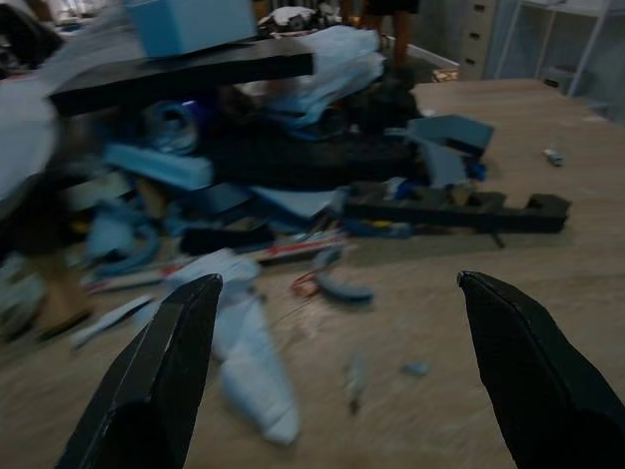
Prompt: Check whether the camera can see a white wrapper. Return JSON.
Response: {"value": true}

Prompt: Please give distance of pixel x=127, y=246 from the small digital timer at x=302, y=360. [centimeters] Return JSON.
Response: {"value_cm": null}

